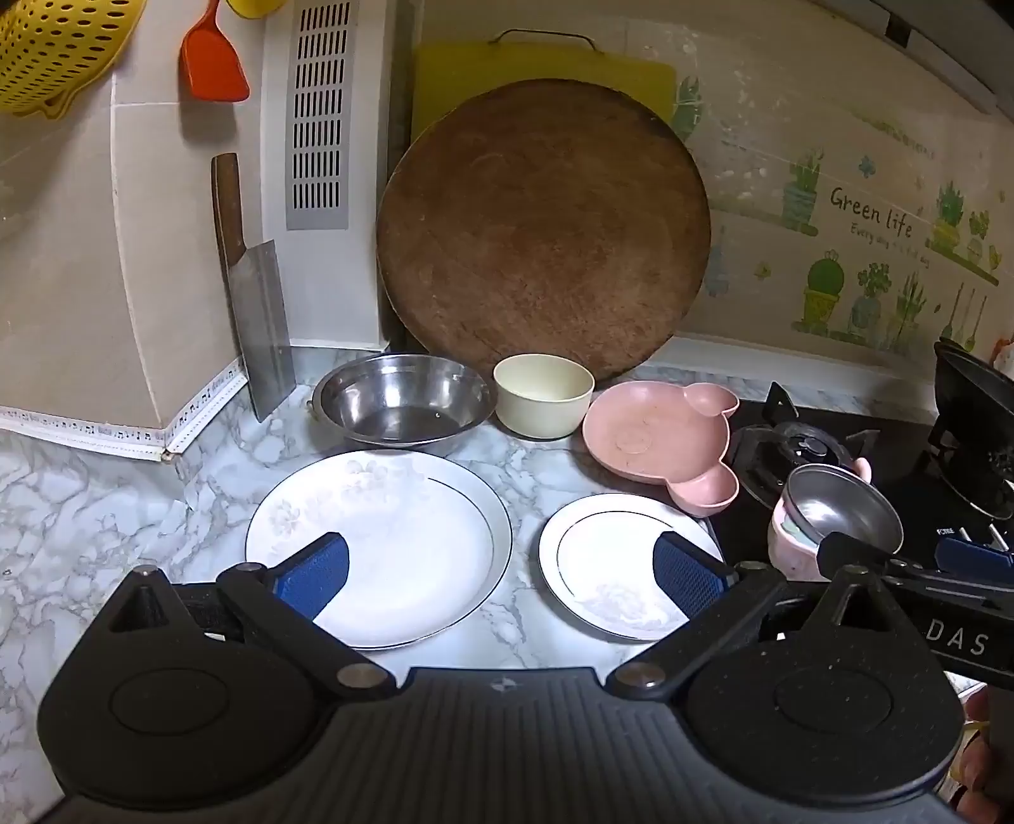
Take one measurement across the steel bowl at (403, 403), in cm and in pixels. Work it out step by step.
Actual span ≈ 18.8 cm
Edge pixels: (311, 404), (490, 398)
Apparent span = √((490 − 311)² + (404 − 398)²) = 179 px
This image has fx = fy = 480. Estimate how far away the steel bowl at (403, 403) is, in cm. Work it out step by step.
Distance = focal length × actual span / apparent span = 480 × 18.8 / 179 = 50.4 cm
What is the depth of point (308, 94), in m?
0.409
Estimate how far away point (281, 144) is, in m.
0.439
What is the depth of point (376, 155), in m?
0.452
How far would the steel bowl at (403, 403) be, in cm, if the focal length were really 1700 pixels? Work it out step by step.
Distance = focal length × actual span / apparent span = 1700 × 18.8 / 179 = 178.5 cm
